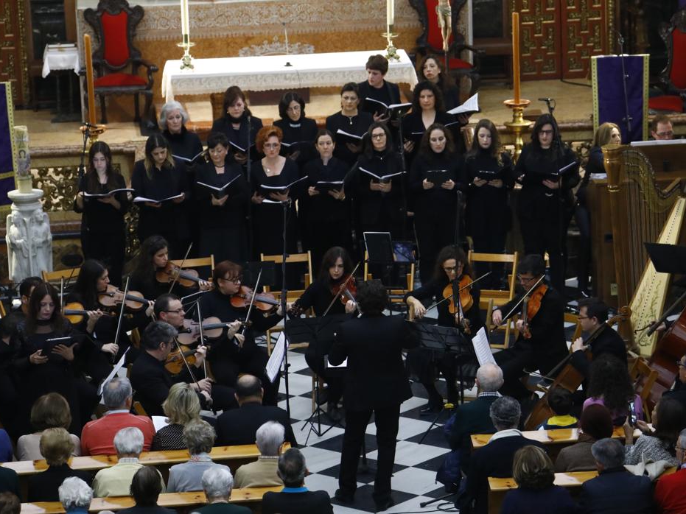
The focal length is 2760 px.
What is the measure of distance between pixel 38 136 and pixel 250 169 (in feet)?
29.4

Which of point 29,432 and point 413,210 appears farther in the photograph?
point 413,210

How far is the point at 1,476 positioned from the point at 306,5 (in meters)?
17.8

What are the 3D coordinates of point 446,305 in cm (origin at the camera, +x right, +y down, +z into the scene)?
(70, 33, 1867)

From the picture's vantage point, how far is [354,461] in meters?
15.9

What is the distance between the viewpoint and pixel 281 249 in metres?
21.9

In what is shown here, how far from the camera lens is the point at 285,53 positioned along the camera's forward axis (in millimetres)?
30632

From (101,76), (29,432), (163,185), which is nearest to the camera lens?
(29,432)

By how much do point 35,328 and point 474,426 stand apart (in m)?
3.31

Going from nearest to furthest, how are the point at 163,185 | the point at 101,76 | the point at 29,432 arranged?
the point at 29,432, the point at 163,185, the point at 101,76

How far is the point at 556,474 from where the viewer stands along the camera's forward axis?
43.7ft

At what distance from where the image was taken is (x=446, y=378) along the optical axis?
18.4 meters

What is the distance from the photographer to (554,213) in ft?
71.3

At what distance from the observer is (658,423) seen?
45.2 ft

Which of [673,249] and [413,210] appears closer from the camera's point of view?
[673,249]

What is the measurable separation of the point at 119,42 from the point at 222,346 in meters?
13.0

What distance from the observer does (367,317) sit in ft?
51.3

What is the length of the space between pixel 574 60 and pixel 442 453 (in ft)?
57.8

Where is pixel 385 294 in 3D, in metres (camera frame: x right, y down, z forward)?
(0.24, 0.21, 15.59)

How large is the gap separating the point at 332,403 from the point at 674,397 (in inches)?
140

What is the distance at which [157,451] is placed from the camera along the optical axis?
47.1 ft

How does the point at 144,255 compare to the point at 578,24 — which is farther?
the point at 578,24

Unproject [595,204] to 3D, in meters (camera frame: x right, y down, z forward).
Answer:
(2.03, -0.42, 22.20)
